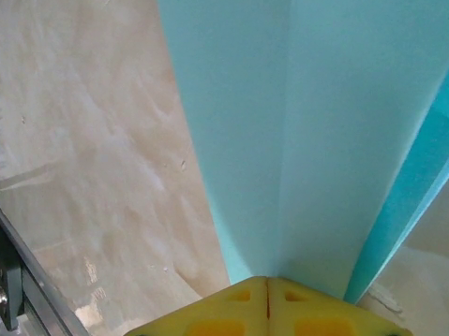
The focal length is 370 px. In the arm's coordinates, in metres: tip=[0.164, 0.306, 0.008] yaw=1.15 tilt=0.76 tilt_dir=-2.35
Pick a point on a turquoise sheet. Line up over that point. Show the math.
Turquoise sheet: at (314, 41)
Going straight down, the gripper lands at: (273, 293)
Gap right in the picture ≈ 0.011 m
Gap up in the picture ≈ 0.062 m
Picture right, in the arm's axes = (cos(yaw), sin(yaw)) = (cos(1.15), sin(1.15)) = (0.408, 0.913)
Picture up, in the arm's axes = (-sin(yaw), cos(yaw)) = (-0.913, 0.408)
Move = gap right · picture right + gap up · picture up = 0.011 · (0.408, 0.913) + 0.062 · (-0.913, 0.408) = (-0.052, 0.035) m
Target = tip + move = (0.164, 0.306) + (-0.052, 0.035) = (0.112, 0.341) m
Length of the move = √((-0.052)² + 0.035²) = 0.063 m
Lined up before moving (within 0.02 m)? 0.063 ≥ 0.02, so no
